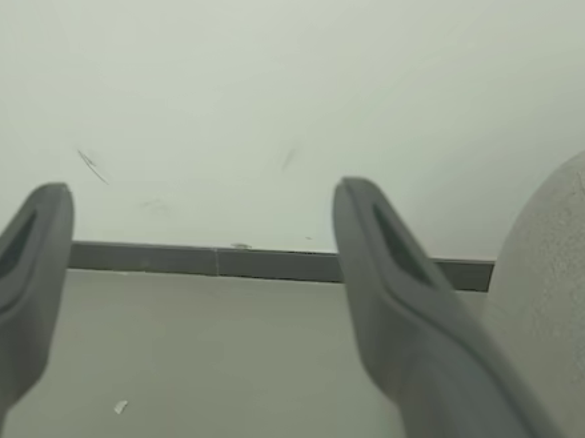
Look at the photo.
**Question:** Tell me the distance from the viewpoint to the spot at (104,298).
[a] 290.5 cm
[b] 85.5 cm
[c] 157.6 cm
**Answer:** [b] 85.5 cm

**Question:** Tell me the distance from the viewpoint to the spot at (305,172).
[a] 55.9 cm
[b] 79.6 cm
[c] 113.4 cm
[d] 39.3 cm
**Answer:** [b] 79.6 cm

**Question:** Tell me the distance from the viewpoint to the spot at (547,149).
[a] 75.8 cm
[b] 37.1 cm
**Answer:** [a] 75.8 cm

**Question:** Tell me the distance from the viewpoint to the spot at (183,184).
[a] 54.2 cm
[b] 81.9 cm
**Answer:** [b] 81.9 cm

**Question:** Tell me the distance from the viewpoint to the spot at (20,56).
[a] 73.4 cm
[b] 115.4 cm
**Answer:** [a] 73.4 cm

